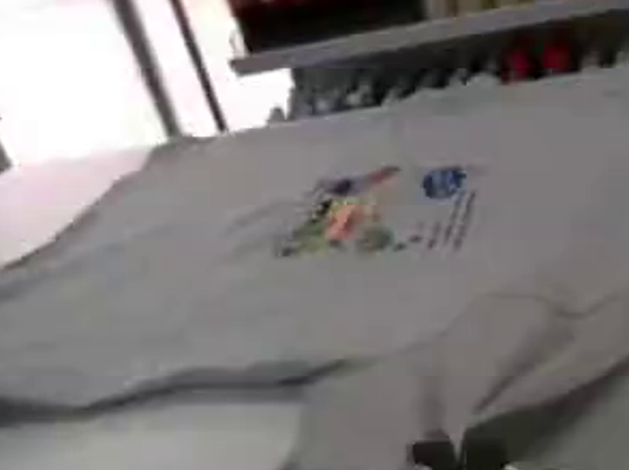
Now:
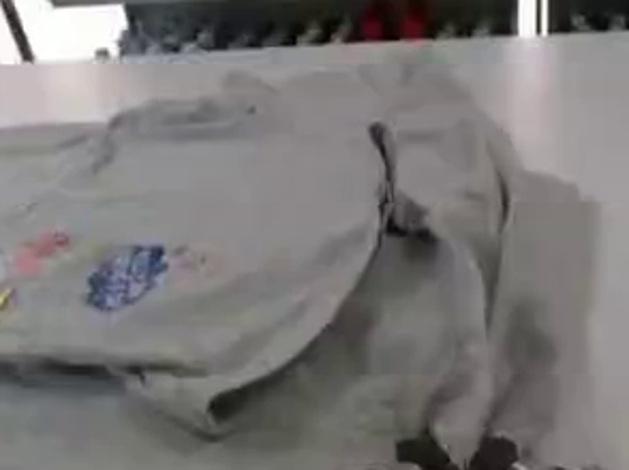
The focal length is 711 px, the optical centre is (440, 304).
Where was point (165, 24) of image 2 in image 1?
[329, 80]
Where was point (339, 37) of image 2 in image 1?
[485, 75]
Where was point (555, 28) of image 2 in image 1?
out of view
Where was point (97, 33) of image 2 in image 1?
[263, 93]
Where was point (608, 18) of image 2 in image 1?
out of view
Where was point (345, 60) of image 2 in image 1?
[528, 99]
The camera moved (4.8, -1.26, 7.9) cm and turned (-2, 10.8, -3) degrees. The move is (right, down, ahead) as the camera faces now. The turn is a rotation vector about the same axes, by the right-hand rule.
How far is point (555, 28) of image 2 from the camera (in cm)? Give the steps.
Match in image 1: out of view, so can't triangulate
Depth: about 124.3 cm
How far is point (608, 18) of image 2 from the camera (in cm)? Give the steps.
Match in image 1: out of view, so can't triangulate
Depth: about 141.8 cm
